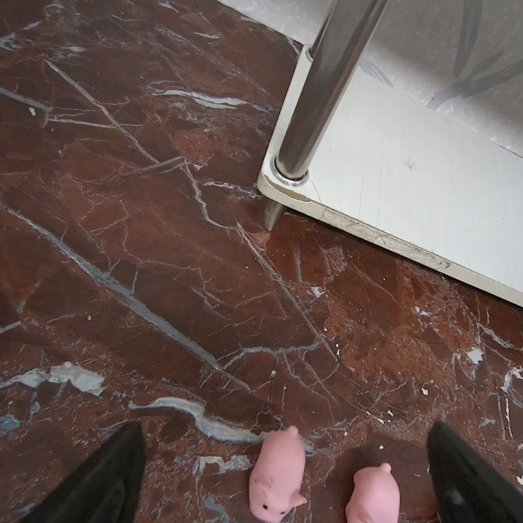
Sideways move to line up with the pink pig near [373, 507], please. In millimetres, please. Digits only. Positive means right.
+54

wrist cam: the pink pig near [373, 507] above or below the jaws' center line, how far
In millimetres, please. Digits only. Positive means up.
-129

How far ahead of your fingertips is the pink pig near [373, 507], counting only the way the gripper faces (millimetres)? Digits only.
50

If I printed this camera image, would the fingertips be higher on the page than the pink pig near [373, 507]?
yes

